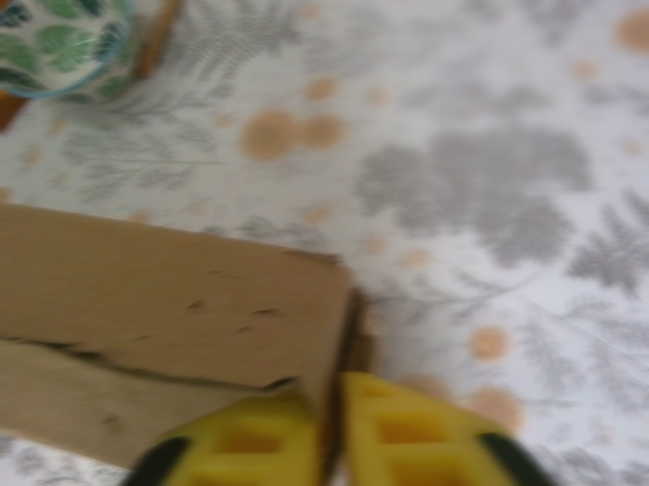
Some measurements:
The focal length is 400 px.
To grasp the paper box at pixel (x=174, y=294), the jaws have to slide left.
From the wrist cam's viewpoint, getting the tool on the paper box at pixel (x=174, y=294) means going up.
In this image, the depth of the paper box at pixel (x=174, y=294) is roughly 9.6 cm.
